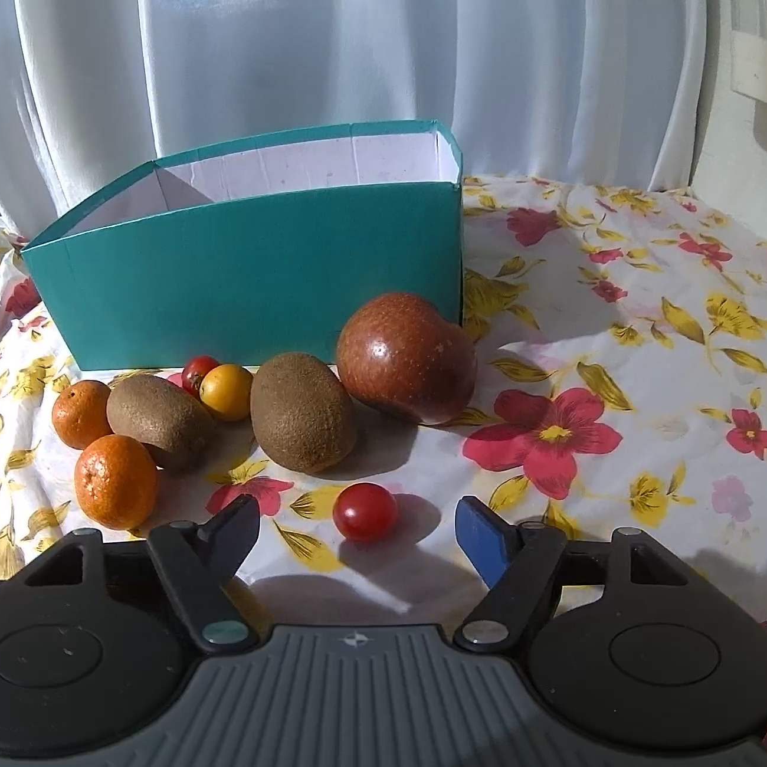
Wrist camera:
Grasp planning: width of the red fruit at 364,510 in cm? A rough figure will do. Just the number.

3

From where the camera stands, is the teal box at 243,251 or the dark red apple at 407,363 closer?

dark red apple

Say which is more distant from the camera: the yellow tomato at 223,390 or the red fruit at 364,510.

yellow tomato

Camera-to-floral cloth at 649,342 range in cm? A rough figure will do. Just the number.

25

